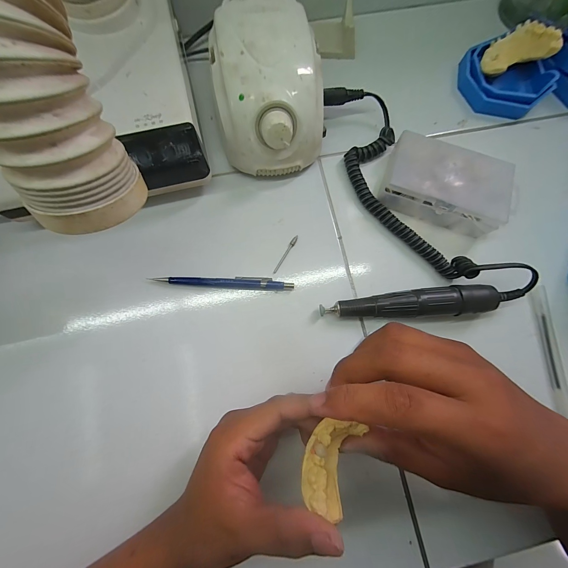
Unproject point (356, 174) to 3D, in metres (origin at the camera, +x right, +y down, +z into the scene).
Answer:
(0.077, -0.116, 0.277)

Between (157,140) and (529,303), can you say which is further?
(529,303)

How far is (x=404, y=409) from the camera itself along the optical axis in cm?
11.9

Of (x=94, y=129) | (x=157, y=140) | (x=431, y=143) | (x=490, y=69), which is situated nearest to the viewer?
(x=94, y=129)

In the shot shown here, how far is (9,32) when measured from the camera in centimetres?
9.6

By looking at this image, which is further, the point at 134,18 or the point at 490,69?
the point at 490,69

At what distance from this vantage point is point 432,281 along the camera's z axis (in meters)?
0.266

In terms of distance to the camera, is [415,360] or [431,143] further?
[431,143]

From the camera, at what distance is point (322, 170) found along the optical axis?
290 mm

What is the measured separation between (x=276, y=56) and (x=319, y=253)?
6.89 inches

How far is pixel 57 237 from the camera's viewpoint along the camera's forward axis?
32.0 cm

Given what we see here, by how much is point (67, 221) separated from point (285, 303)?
17.7cm

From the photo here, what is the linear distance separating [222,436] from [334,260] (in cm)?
18.5

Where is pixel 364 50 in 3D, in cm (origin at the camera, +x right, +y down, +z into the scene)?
(13.7, -39.8, 44.4)

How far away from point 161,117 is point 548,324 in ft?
1.324

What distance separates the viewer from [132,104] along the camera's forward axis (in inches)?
8.67

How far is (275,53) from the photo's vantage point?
0.221 metres

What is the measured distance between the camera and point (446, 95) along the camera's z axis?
0.310m

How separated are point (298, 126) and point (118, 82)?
159 mm

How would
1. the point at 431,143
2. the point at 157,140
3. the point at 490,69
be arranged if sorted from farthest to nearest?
the point at 490,69 > the point at 431,143 > the point at 157,140

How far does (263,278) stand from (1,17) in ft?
0.678

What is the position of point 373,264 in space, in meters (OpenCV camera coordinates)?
(0.092, -0.020, 0.268)

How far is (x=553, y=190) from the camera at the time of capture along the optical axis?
0.972ft
